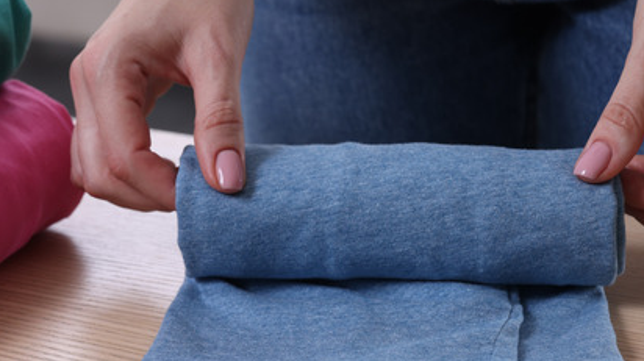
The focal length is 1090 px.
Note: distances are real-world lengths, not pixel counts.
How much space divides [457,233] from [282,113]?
0.40 m

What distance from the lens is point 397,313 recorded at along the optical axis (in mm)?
563

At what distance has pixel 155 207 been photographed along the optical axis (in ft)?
2.05

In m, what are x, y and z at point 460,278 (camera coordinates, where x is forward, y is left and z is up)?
(0.58, -0.07, -0.05)

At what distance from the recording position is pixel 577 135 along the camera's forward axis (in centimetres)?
89

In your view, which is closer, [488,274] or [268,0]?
[488,274]

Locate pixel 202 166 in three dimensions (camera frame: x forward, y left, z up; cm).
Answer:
(57, 6, 1)

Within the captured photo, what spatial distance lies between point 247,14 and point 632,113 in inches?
9.1

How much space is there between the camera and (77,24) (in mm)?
2011

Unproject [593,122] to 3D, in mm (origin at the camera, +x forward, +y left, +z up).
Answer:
(858, -212, 45)

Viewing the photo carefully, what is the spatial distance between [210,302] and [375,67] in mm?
363

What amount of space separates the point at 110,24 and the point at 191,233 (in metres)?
0.13

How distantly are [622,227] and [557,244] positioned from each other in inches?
1.7

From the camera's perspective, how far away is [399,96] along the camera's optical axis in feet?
2.96

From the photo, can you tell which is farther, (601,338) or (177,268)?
(177,268)

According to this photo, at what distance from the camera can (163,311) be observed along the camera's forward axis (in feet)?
1.98

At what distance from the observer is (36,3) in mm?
1998

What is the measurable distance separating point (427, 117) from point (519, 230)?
37 cm

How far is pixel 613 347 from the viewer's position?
520mm

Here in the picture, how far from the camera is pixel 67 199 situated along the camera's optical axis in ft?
2.24

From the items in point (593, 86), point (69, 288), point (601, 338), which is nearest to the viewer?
point (601, 338)

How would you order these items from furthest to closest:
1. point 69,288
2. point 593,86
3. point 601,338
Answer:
point 593,86
point 69,288
point 601,338

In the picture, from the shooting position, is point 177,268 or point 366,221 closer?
point 366,221
